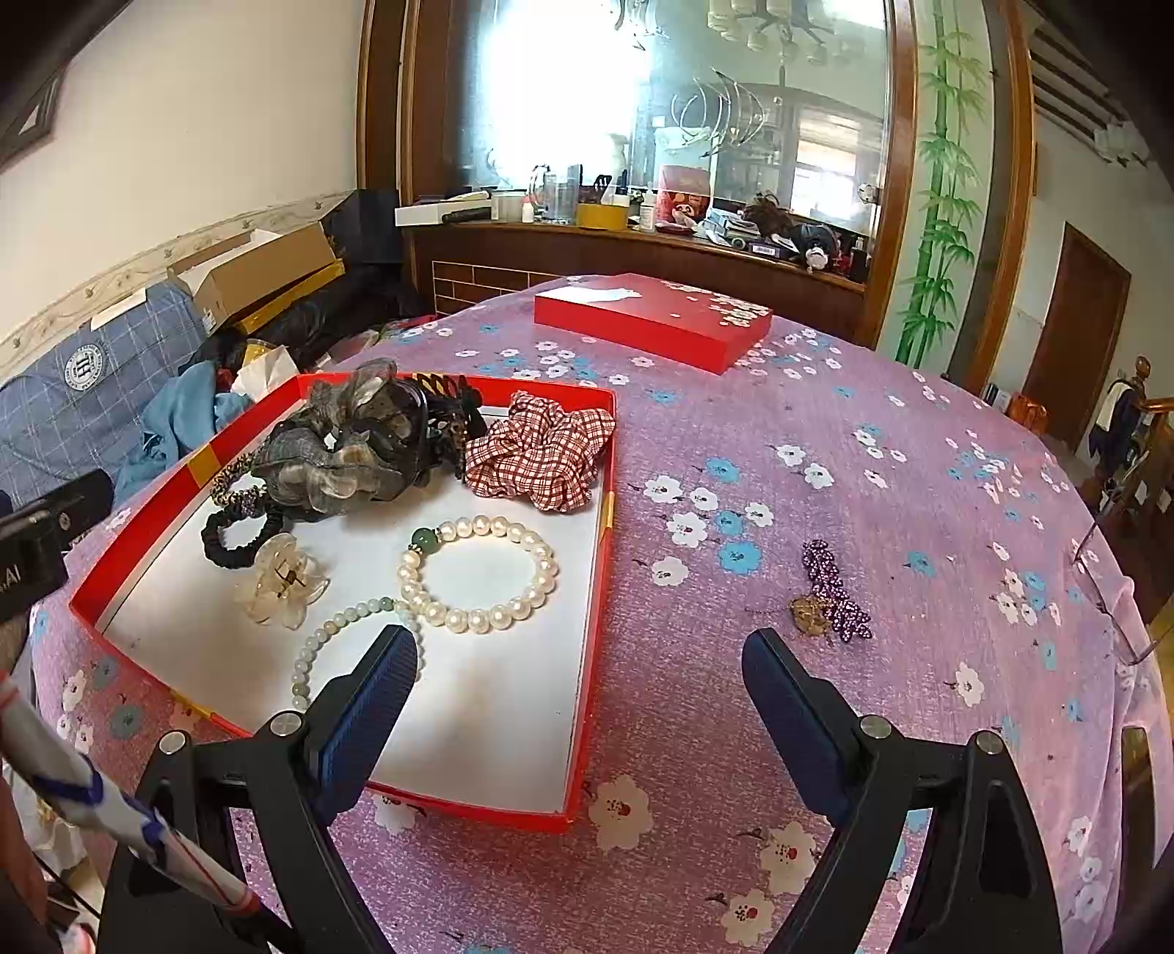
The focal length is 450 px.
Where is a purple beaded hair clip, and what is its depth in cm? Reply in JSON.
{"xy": [833, 591], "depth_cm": 20.9}
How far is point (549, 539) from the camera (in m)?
0.224
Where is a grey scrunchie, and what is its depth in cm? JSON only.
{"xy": [345, 448], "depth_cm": 18.9}
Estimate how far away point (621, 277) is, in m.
0.610
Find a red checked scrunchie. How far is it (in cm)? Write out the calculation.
Location: (540, 448)
Edge pixels: (479, 437), (597, 465)
Span in pixels = sqrt((597 - 479)^2 + (465 - 437)^2) = 121 px
Physical span: about 6.5 cm
Depth = focal length * physical span / span in pixels = 450 * 6.5 / 121 = 24.2 cm
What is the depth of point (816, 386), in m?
0.429
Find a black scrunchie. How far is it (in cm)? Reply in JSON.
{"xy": [238, 536], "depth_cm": 20.3}
